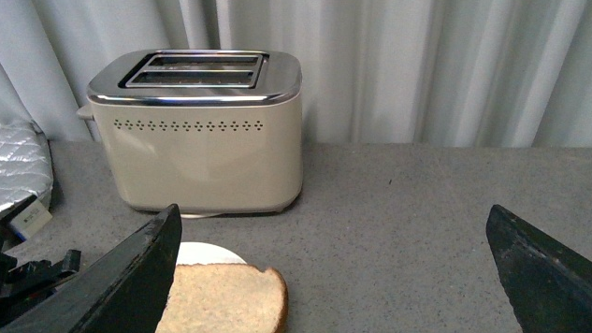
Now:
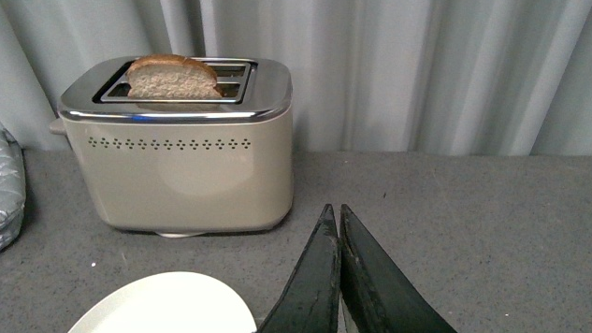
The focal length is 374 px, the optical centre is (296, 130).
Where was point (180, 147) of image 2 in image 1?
[198, 128]
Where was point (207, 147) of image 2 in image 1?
[222, 128]
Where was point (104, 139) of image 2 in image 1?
[128, 121]
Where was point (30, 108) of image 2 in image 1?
[56, 101]
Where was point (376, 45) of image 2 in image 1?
[381, 39]
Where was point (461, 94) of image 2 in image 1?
[464, 86]
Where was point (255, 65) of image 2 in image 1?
[267, 57]
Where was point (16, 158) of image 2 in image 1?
[43, 146]
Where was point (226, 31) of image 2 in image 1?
[240, 27]
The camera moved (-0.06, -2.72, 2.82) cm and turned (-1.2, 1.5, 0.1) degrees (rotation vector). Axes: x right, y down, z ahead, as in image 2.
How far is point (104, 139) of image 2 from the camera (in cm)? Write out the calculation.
Same point in image 1: (128, 121)
Lens distortion: small
Corrected for the turn = (128, 121) rotated by (1.2, -1.5, -0.1) degrees = (116, 113)
Disparity in y = 113 − 139 = -26 px
Pixels from centre = 113 − 130 = -17 px
Depth = (focal length × move down − pixels from centre × move ahead) ÷ disparity = (374 × (-2.72) − (-17) × 2.82) ÷ (-26) = (-1017.28 − (-47.94)) ÷ (-26) = -969.34 ÷ (-26) = 37.3 cm
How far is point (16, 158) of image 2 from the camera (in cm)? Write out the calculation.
Same point in image 1: (43, 146)
Lens distortion: small
Corrected for the turn = (43, 146) rotated by (1.2, -1.5, -0.1) degrees = (29, 139)
Disparity in y = 139 − 158 = -19 px
Pixels from centre = 139 − 130 = 9 px
Depth = (focal length × move down − pixels from centre × move ahead) ÷ disparity = (374 × (-2.72) − 9 × 2.82) ÷ (-19) = (-1017.28 − 25.38) ÷ (-19) = -1042.66 ÷ (-19) = 54.9 cm
